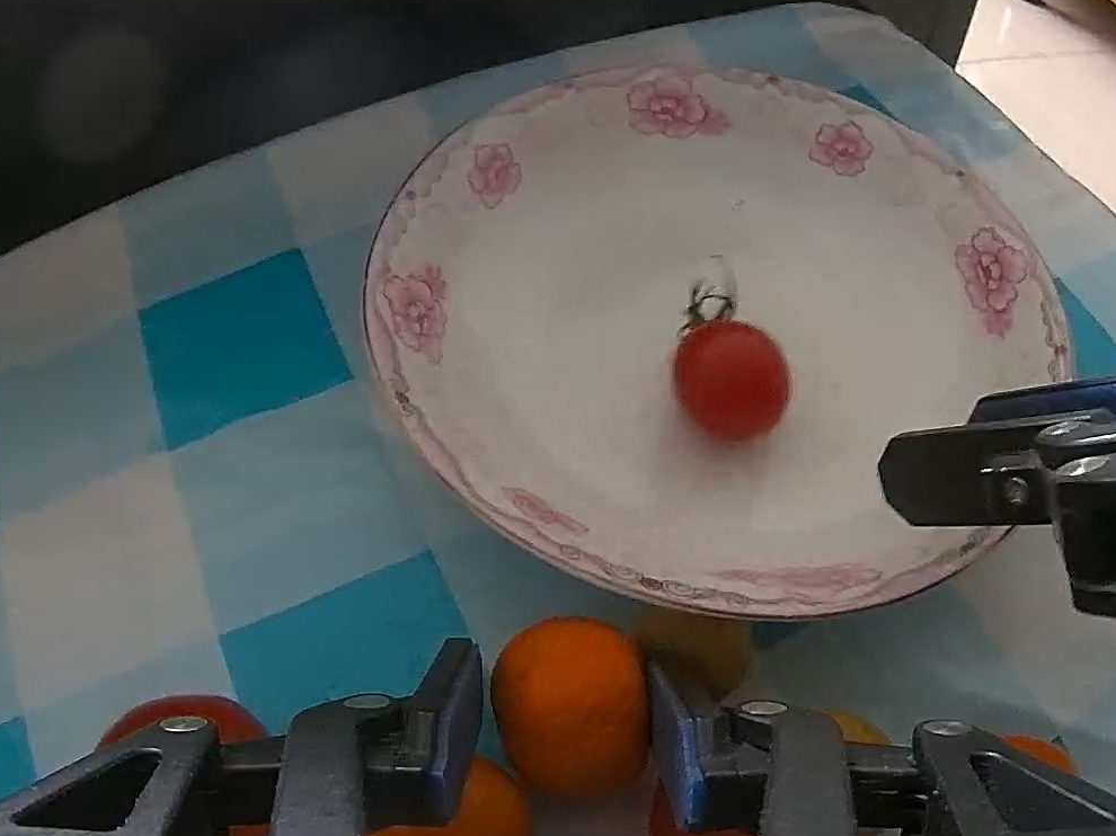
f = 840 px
In terms of depth, which comes first from the camera: the orange fruit at <566, 688> or the plate at <541, 256>? Answer: The orange fruit.
Looking at the picture, what's the actual width of the red tomato at <728, 368>? Answer: ~0.028 metres.
What's the camera depth reading for the red tomato at <728, 368>? Answer: ~0.196 metres.
